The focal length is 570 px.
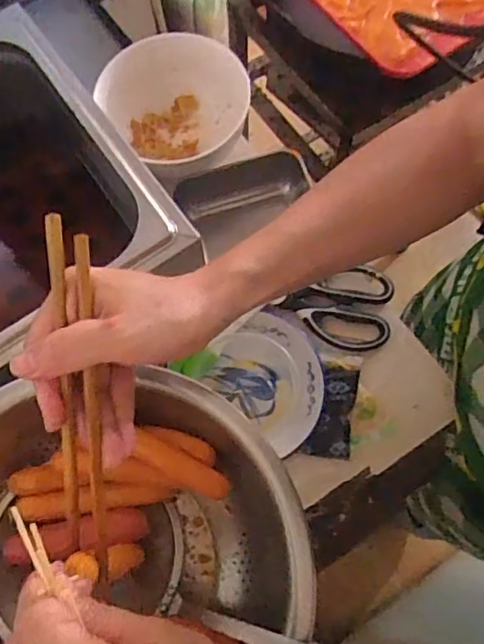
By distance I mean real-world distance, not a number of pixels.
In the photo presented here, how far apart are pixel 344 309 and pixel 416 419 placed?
12.0cm

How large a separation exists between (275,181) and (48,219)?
0.35m

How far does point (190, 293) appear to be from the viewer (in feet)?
1.00

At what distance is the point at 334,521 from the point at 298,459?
66 millimetres

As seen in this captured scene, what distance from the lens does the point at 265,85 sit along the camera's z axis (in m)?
1.03

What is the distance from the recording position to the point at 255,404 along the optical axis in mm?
524

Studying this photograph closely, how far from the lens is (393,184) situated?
1.132 ft

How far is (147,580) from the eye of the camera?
0.41m

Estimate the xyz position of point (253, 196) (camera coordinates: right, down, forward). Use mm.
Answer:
(12, -131, 593)

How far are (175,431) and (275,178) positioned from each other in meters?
0.29

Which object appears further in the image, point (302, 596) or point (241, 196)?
point (241, 196)

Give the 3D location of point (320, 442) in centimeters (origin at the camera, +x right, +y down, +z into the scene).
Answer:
(7.0, 10.8, 51.4)

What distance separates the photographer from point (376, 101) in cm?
81.4

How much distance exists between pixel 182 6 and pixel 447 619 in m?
1.53

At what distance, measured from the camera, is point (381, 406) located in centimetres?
52.0

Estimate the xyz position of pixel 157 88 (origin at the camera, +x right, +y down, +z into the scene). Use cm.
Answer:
(-8.9, -24.7, 59.6)

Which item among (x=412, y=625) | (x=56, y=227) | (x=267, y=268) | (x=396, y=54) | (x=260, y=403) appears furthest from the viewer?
(x=412, y=625)

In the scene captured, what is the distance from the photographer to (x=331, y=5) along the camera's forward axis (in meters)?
0.74

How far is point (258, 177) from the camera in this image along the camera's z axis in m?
0.58

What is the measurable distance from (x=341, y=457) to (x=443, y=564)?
86.2 cm

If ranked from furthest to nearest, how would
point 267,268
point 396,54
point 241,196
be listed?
point 396,54, point 241,196, point 267,268

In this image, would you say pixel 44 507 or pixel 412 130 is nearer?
pixel 412 130

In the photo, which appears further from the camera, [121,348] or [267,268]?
[267,268]
